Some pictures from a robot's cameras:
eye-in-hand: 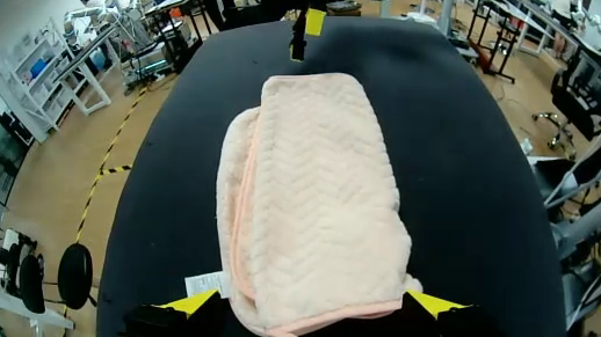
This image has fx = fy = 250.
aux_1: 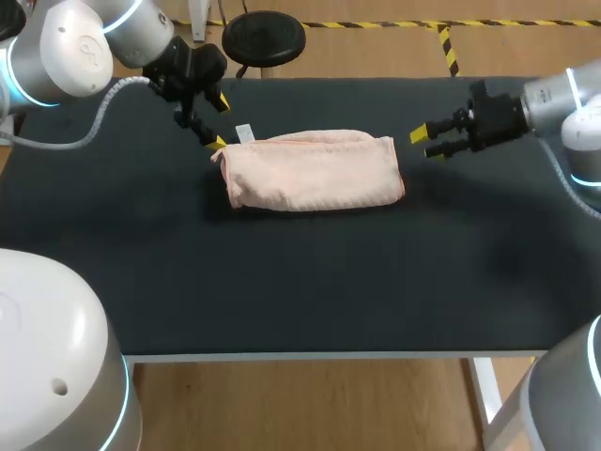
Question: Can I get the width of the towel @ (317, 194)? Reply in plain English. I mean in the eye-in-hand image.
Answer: In reality, the towel @ (317, 194) is 19.7 cm wide.

